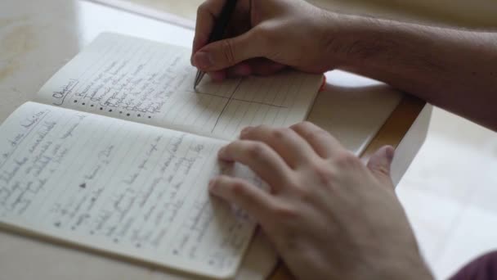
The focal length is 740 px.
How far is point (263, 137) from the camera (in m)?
0.51
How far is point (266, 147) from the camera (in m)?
0.49
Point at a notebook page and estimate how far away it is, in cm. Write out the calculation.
Position in the image: (172, 90)
Endpoints: (55, 75), (310, 107)
Apparent size = sqrt((310 - 55)^2 + (107 - 75)^2) = 257 px
Physical size: about 19.5 cm
Depth = focal length * physical size / apparent size = 740 * 19.5 / 257 = 56.1 cm
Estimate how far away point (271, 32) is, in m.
0.57
